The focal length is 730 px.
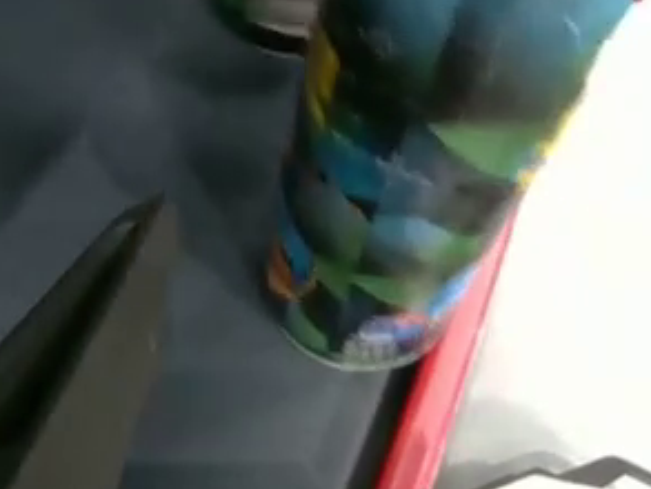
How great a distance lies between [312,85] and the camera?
0.459ft

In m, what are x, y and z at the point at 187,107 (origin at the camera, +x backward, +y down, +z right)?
(-0.279, -0.050, -0.050)

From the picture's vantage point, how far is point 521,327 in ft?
4.125

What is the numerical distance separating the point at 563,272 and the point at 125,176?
1.162 meters

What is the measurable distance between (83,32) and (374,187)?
0.190 metres

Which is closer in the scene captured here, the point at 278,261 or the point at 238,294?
the point at 278,261

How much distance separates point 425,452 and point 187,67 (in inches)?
6.65

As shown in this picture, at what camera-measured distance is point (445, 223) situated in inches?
5.97

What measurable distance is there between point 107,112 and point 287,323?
10.7cm

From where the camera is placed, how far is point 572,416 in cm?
117.2

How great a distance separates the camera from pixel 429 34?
0.354 ft

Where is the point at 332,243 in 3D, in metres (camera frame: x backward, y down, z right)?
(-0.173, 0.000, 0.002)

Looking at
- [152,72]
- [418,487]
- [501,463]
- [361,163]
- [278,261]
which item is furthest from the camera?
[501,463]

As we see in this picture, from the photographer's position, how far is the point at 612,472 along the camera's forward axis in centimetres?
96.7

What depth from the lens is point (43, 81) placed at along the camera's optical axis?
0.913 ft

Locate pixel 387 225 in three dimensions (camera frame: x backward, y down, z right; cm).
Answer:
(-15.5, -0.4, 1.4)

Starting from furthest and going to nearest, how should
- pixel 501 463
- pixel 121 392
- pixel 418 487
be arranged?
1. pixel 501 463
2. pixel 418 487
3. pixel 121 392

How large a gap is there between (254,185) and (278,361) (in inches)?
2.62

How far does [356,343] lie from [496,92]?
4.64 inches

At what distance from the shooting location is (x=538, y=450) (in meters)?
1.154

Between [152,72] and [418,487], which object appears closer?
[418,487]

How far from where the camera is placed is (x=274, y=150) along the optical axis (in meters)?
0.275

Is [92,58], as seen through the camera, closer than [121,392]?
No
